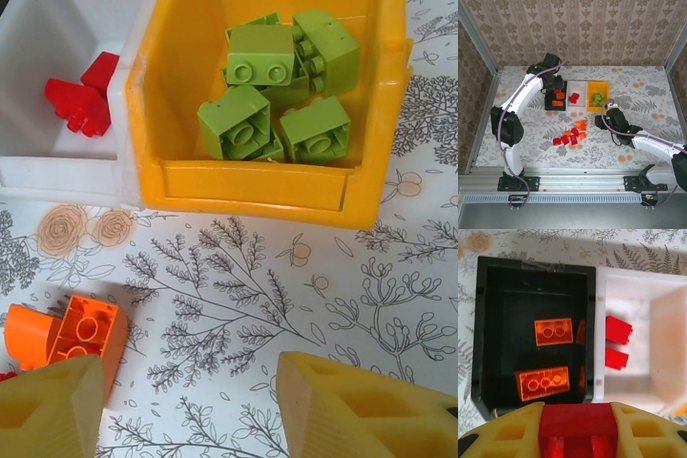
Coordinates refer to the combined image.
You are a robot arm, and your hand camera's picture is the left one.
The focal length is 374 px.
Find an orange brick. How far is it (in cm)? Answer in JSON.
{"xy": [73, 334], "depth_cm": 20.6}
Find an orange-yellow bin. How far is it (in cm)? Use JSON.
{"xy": [250, 186], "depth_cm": 18.2}
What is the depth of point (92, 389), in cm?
8.4
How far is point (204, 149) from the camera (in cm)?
24.0
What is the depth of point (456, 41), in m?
0.226
